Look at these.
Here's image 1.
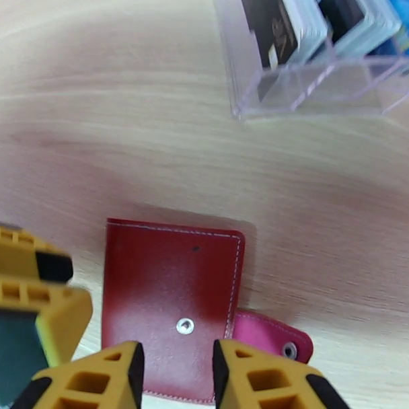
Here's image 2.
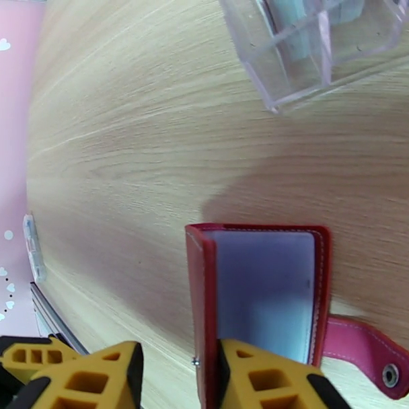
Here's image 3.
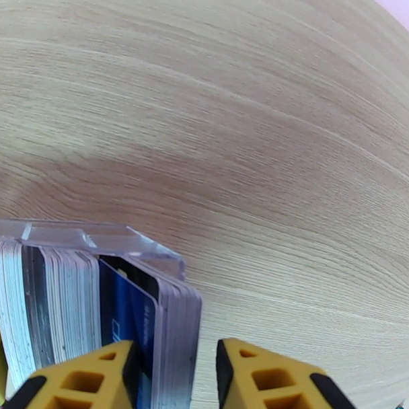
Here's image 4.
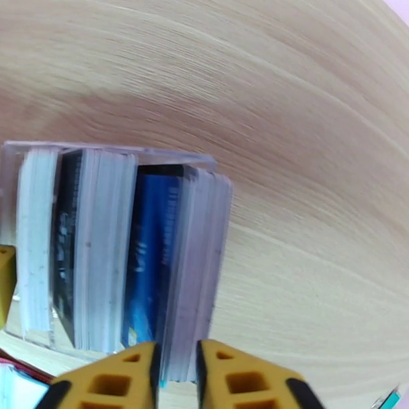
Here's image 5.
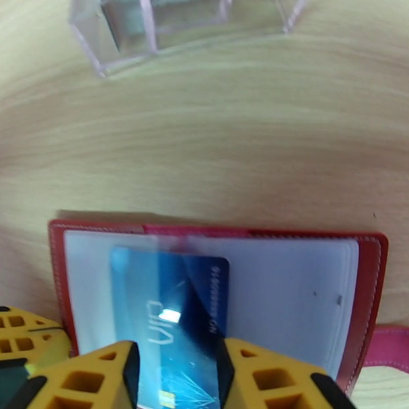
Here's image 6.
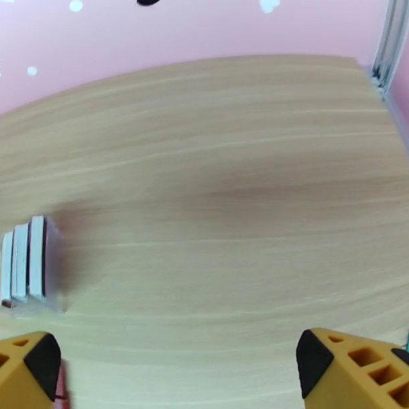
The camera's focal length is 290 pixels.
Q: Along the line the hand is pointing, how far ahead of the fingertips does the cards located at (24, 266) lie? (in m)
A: 0.160
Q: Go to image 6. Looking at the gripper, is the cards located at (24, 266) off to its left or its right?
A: left
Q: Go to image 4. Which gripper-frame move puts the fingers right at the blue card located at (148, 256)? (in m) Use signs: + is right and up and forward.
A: [-0.012, +0.023, +0.027]
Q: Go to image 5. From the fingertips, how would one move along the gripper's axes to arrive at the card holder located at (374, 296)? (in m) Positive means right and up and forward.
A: [+0.078, +0.014, +0.005]
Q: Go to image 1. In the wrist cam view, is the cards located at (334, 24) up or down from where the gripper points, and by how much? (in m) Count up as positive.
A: +0.116
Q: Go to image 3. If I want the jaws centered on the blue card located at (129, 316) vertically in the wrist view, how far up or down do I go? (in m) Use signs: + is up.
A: +0.009
